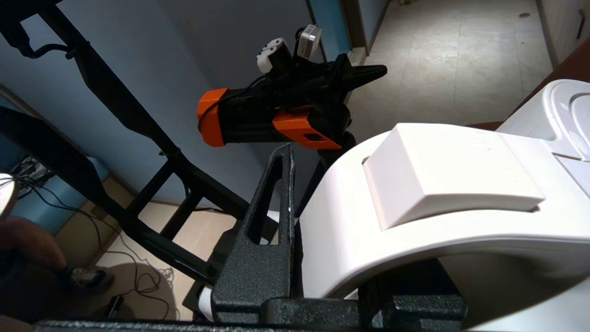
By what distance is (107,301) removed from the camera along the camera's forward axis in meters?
1.49

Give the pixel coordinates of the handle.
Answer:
[415,198]

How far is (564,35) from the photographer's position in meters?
1.43

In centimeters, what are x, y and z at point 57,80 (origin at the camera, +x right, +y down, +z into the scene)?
(-96.2, -33.4, 119.2)

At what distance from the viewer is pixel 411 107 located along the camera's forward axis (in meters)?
1.72

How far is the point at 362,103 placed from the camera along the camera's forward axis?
1923mm

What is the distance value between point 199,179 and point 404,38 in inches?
97.34

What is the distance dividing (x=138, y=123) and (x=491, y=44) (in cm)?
224.0

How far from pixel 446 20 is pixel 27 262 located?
10.027 ft

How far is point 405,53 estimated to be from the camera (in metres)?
2.18

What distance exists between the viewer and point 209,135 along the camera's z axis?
2.292ft

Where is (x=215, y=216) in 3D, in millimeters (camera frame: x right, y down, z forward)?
(-448, 289, 1628)

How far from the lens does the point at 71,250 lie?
161.7cm

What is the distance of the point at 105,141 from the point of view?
147.8cm

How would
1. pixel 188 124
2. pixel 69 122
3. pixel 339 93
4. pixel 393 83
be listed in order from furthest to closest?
pixel 393 83 > pixel 69 122 > pixel 188 124 > pixel 339 93

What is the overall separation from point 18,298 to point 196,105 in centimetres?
136.9

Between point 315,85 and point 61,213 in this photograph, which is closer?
point 315,85

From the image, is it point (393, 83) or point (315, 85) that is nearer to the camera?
point (315, 85)
